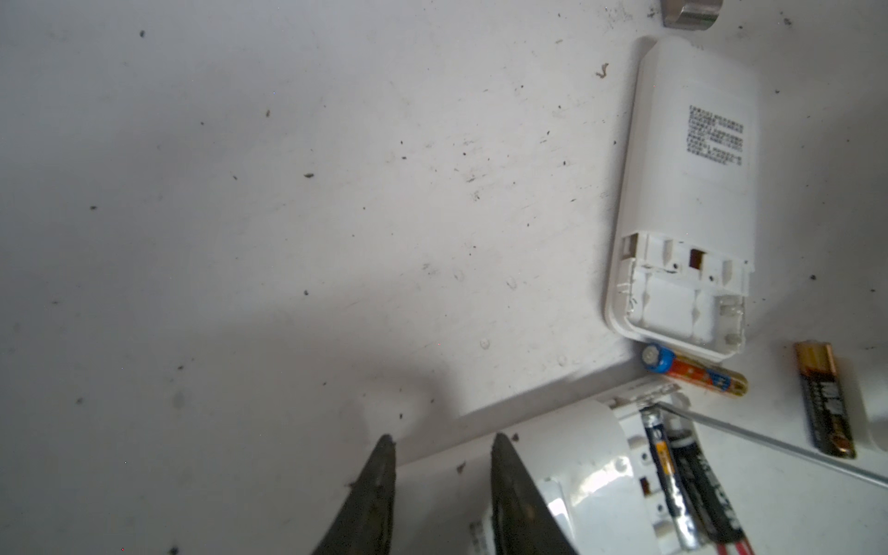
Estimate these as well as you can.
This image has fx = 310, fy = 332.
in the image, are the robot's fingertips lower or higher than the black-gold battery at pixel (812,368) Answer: In the image, the robot's fingertips appear lower than the black-gold battery at pixel (812,368).
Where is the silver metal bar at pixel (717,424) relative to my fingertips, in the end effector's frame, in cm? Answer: It's 11.2 cm right, 2.1 cm down and 2.4 cm forward.
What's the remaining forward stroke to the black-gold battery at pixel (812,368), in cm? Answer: Close to 3.8 cm.
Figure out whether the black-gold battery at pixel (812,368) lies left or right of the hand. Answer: I'm going with right.
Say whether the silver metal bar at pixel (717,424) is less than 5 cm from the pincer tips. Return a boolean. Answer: false
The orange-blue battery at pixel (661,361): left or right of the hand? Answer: Pretty sure it's right.
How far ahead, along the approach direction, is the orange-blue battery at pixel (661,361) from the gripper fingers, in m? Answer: Still 0.028 m.
